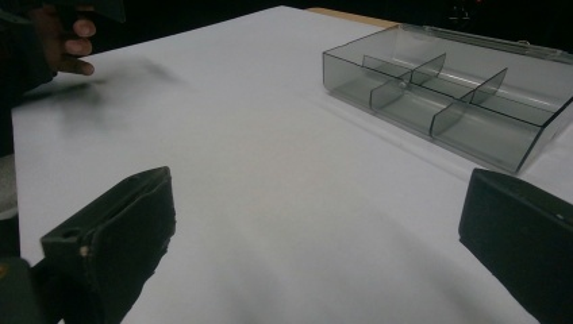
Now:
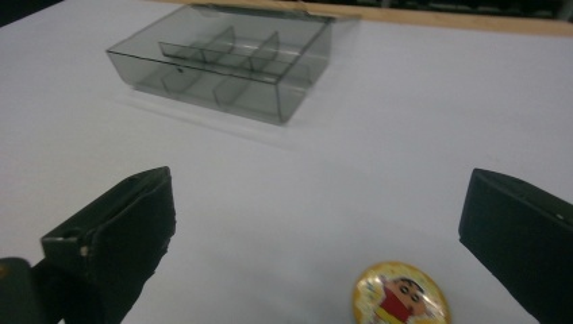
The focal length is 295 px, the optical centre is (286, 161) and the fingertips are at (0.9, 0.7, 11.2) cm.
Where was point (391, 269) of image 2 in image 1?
out of view
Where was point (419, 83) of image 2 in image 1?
out of view
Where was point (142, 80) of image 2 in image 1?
[337, 87]
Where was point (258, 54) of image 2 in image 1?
[482, 88]
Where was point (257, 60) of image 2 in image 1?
[480, 93]
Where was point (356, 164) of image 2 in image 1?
out of view
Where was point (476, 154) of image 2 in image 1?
out of view
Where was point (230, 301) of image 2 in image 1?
out of view
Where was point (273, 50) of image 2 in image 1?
[493, 87]
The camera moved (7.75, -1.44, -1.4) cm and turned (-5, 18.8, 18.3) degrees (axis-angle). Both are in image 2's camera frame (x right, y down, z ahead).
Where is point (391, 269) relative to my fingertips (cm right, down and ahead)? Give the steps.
Same point in image 1: out of view, so can't triangulate
Depth by eye: about 15.5 cm
Right of the camera = (x - centre x) * depth / focal length = (391 - 286) * 15.5 / 295 = 5.5 cm
Down from the camera = (y - centre y) * depth / focal length = (269 - 161) * 15.5 / 295 = 5.7 cm
From the fingertips = (right, down, depth) - fingertips = (5.5, 5.7, 15.5) - (0.9, 0.7, 11.2) = (4.6, 5.0, 4.3) cm
If I closed now, would that point be between the fingertips? no
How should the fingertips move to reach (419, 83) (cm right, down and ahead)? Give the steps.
Same point in image 1: out of view, so can't triangulate
Depth by eye: about 27.4 cm
Right of the camera: about 12.5 cm
Down from the camera: about -7.4 cm
From the fingertips = (right, down, depth) - fingertips = (12.5, -7.4, 27.4) - (0.9, 0.7, 11.2) = (11.6, -8.1, 16.2) cm
If I closed now, would that point be between the fingertips? no
